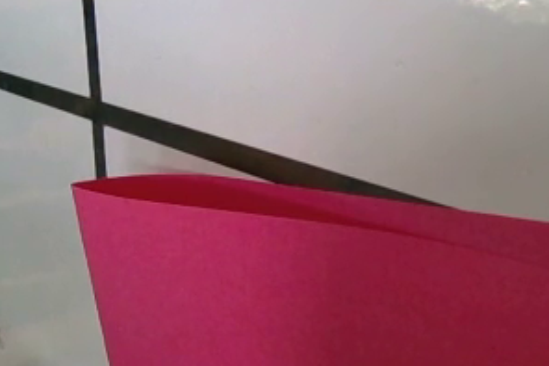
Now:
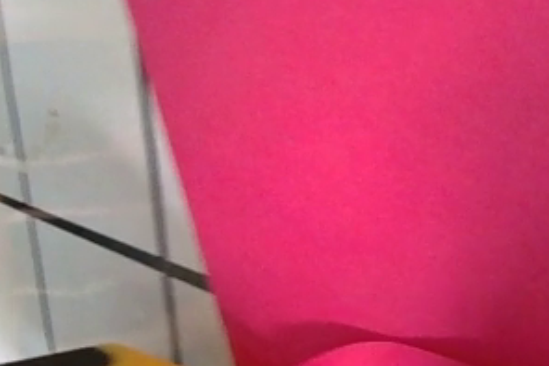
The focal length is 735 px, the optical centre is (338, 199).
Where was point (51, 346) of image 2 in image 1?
out of view
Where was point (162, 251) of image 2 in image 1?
out of view
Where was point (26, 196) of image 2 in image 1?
out of view
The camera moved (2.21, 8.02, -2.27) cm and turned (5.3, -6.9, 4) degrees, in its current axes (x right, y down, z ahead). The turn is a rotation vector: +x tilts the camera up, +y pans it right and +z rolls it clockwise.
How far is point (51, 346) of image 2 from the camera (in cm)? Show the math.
Same point in image 1: out of view, so can't triangulate
Depth by eye ≈ 26.2 cm
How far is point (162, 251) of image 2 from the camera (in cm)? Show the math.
Same point in image 1: out of view, so can't triangulate
Depth by eye ≈ 17.5 cm
